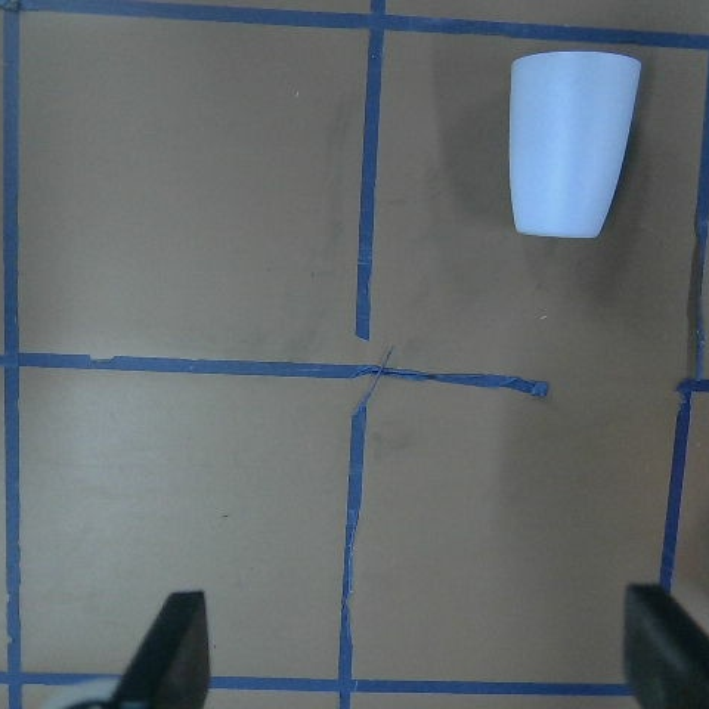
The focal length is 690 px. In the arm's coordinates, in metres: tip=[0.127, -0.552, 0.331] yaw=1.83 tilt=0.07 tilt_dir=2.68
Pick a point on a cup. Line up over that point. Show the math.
Cup: pixel (572, 96)
Where the gripper would land: (360, 414)
Error right in the image ~ 0.125 m
Error up in the image ~ 0.195 m
Image right, in the arm's axes = (cos(yaw), sin(yaw)) = (cos(1.83), sin(1.83)) = (-0.256, 0.967)
Image up, in the arm's axes = (-sin(yaw), cos(yaw)) = (-0.967, -0.256)
Move = error right * image right + error up * image up = 0.125 * (-0.256, 0.967) + 0.195 * (-0.967, -0.256) = (-0.221, 0.071) m
Goal = tip + move = (0.127, -0.552) + (-0.221, 0.071) = (-0.094, -0.481) m
Length of the move = sqrt((-0.221)**2 + 0.071**2) = 0.232 m
Lined up before the move (within 0.02 m)? 0.232 >= 0.02, so no
